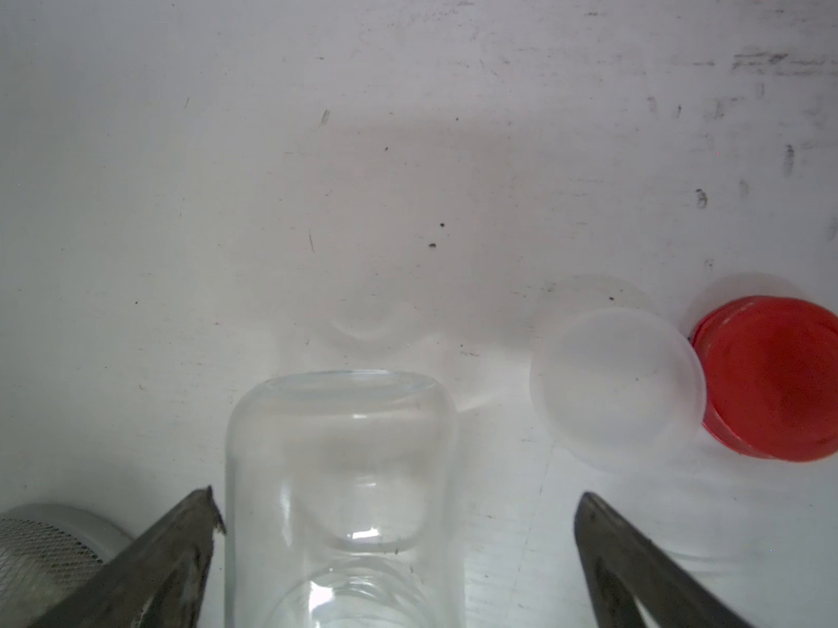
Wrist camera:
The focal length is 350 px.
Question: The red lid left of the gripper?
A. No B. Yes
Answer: A

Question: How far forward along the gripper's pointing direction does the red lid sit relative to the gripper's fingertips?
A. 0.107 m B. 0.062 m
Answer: B

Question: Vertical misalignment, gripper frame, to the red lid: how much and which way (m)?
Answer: 0.008 m up

